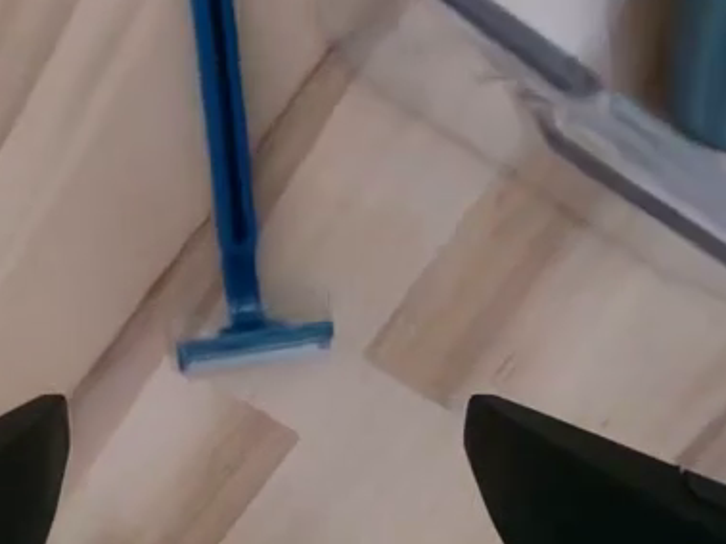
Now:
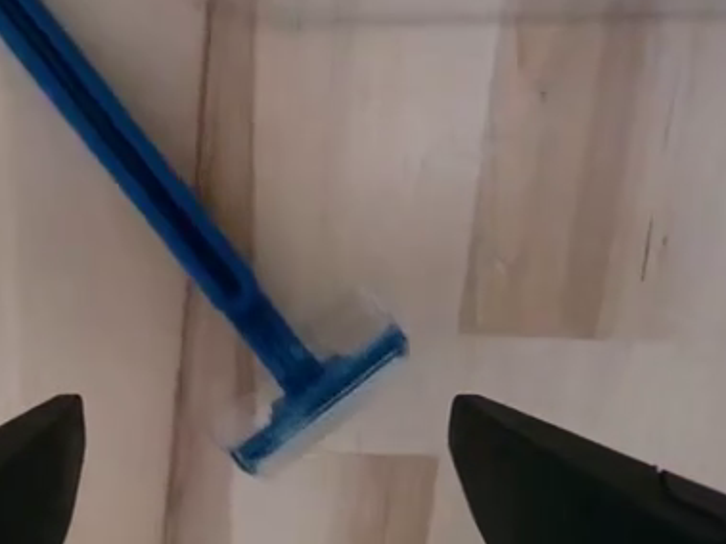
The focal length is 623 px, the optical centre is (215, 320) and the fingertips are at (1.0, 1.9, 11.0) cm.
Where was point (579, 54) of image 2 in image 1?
[531, 219]
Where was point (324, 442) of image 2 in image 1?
[233, 377]
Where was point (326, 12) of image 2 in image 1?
[402, 99]
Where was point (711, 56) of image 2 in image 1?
[599, 266]
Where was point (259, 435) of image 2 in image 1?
[200, 343]
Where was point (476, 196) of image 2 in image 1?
[422, 272]
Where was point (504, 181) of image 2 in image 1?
[444, 272]
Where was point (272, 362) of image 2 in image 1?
[233, 302]
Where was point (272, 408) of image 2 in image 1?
[218, 330]
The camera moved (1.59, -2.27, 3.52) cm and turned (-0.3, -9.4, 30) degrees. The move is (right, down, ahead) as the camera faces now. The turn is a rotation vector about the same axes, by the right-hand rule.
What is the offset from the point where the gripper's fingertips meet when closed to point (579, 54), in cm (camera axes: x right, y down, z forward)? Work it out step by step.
In image 1: (531, 219)
Lens distortion: small
Corrected for the turn = (531, 219) rotated by (0.3, 9.4, -30) degrees = (561, 20)
Disparity in y = 20 - 54 = -34 px
Pixels from centre = 20 - 320 = -300 px
Depth = (focal length × move down - pixels from centre × move ahead) / disparity = (623 × (-2.27) - (-300) × 3.52) / (-34) = (-1414.21 - (-1056)) / (-34) = -358.21 / (-34) = 10.5 cm
Right of the camera = (x - centre x) × depth / focal length = (579 - 215) × 10.5 / 623 = 6.1 cm
Down from the camera = (y - centre y) × depth / focal length = (54 - 320) × 10.5 / 623 = -4.5 cm
From the fingertips = (right, down, depth) - fingertips = (6.1, -4.5, 10.5) - (1.0, 1.9, 11.0) = (5.1, -6.4, -0.5) cm
Between the fingers? no
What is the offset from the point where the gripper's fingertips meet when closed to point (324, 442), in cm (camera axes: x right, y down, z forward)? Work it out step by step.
In image 1: (233, 377)
Lens distortion: small
Corrected for the turn = (233, 377) rotated by (0.3, 9.4, -30) degrees = (358, 331)
Disparity in y = 331 - 442 = -111 px
Pixels from centre = 331 - 320 = 11 px
Depth = (focal length × move down - pixels from centre × move ahead) / disparity = (623 × (-2.27) - 11 × 3.52) / (-111) = (-1414.21 - 38.72) / (-111) = -1452.93 / (-111) = 13.1 cm
Right of the camera = (x - centre x) × depth / focal length = (324 - 215) × 13.1 / 623 = 2.3 cm
Down from the camera = (y - centre y) × depth / focal length = (442 - 320) × 13.1 / 623 = 2.6 cm
From the fingertips = (right, down, depth) - fingertips = (2.3, 2.6, 13.1) - (1.0, 1.9, 11.0) = (1.3, 0.7, 2.1) cm
Between the fingers? no
